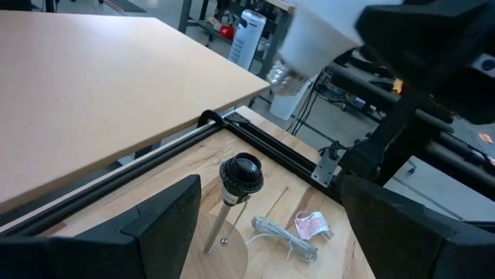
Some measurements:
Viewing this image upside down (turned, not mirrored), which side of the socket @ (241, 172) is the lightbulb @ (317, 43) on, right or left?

left

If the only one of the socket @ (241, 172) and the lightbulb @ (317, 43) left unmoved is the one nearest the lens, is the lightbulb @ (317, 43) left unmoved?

yes

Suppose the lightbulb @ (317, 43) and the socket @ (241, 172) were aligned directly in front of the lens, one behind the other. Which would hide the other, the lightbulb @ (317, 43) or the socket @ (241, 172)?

the lightbulb

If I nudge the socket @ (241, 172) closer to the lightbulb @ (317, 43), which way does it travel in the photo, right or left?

right

